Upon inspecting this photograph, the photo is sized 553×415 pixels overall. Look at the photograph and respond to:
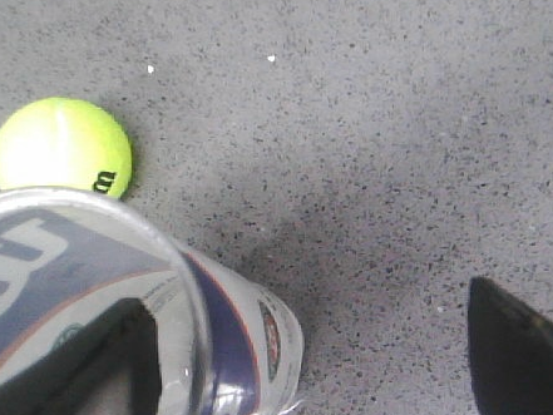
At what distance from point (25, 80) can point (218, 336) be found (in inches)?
12.23

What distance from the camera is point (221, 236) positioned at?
349mm

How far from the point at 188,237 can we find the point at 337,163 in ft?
0.310

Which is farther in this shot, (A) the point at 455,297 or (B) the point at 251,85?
(B) the point at 251,85

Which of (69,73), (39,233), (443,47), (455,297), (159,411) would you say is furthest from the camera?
(69,73)

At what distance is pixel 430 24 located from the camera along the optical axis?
35.7 centimetres

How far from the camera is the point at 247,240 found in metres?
0.346

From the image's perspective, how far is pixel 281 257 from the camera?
0.340 metres

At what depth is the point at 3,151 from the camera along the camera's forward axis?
1.030ft

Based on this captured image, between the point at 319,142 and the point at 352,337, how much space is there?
111 millimetres

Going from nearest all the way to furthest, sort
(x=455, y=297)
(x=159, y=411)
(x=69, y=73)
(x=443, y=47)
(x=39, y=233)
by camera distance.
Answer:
(x=159, y=411) → (x=39, y=233) → (x=455, y=297) → (x=443, y=47) → (x=69, y=73)

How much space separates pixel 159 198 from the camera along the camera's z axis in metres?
0.360

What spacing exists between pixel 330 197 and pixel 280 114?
0.059 meters

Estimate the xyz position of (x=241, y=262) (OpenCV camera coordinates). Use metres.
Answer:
(-0.019, 0.031, 0.343)

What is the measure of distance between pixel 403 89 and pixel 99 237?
0.242 meters

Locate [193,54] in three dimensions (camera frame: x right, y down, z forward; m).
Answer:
(-0.051, -0.094, 0.379)

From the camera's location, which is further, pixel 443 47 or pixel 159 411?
pixel 443 47

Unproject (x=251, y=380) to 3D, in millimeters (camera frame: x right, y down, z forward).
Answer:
(-7, 49, 177)

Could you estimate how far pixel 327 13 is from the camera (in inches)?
14.58

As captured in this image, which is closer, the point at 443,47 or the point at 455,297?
the point at 455,297

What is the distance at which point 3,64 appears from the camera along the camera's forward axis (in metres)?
0.397

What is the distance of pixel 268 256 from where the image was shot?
1.120 ft

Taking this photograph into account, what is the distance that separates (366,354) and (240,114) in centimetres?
15.5
